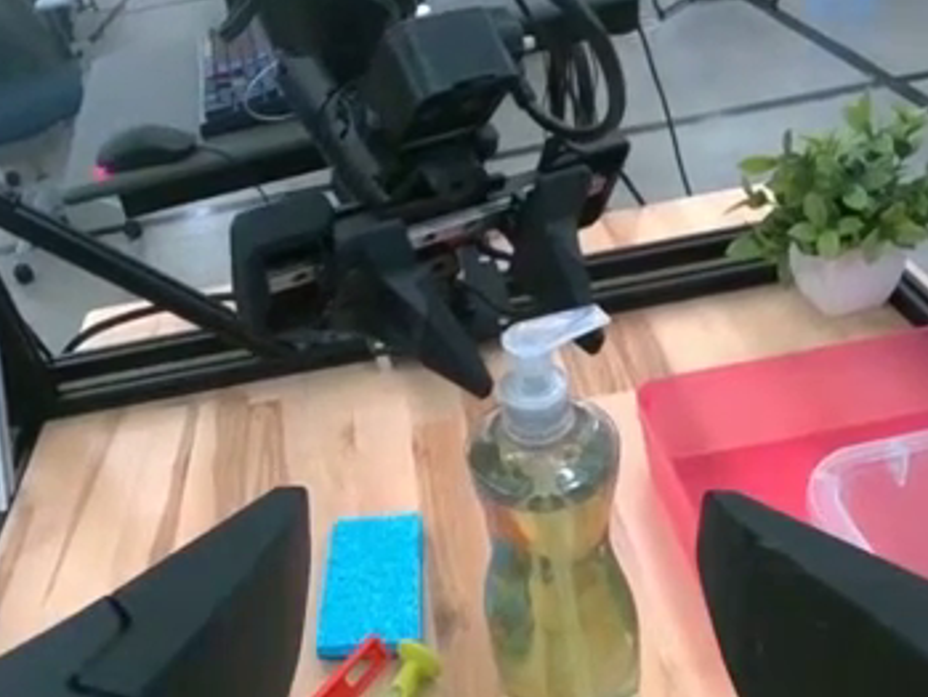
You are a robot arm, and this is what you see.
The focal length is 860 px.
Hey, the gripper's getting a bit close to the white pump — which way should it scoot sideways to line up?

Right

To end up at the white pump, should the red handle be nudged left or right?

Right

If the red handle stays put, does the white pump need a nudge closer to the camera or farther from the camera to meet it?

Farther

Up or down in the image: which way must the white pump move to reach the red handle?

Down

